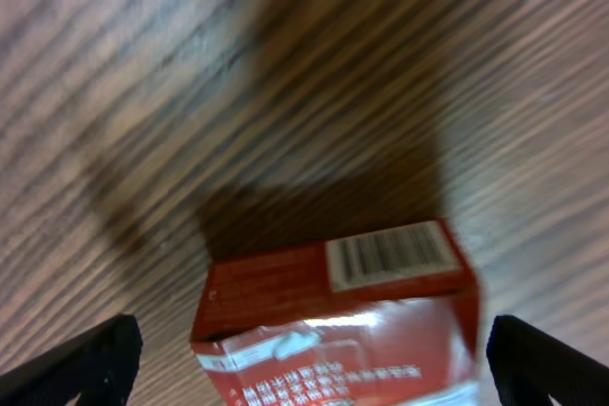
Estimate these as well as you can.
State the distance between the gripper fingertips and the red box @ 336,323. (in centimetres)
around 1.3 cm
